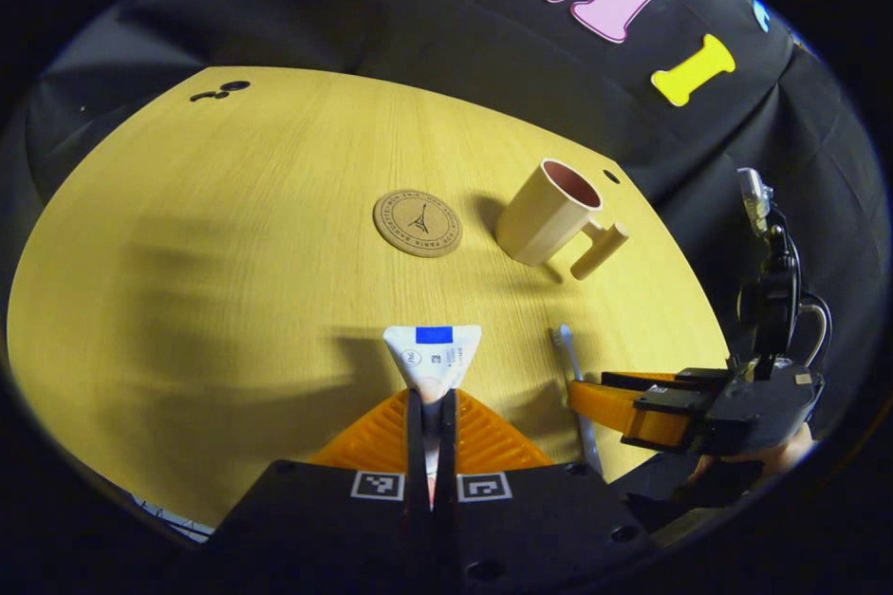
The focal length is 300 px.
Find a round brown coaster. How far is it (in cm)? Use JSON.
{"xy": [418, 221], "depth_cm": 29.0}
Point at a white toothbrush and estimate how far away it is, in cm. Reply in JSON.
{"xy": [561, 335], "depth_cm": 26.0}
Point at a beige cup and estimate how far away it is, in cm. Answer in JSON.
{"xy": [556, 202], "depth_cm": 25.0}
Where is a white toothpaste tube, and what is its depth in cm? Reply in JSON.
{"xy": [430, 349], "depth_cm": 13.9}
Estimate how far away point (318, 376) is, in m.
0.175
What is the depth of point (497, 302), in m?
0.268
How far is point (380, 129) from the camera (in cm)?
37.7
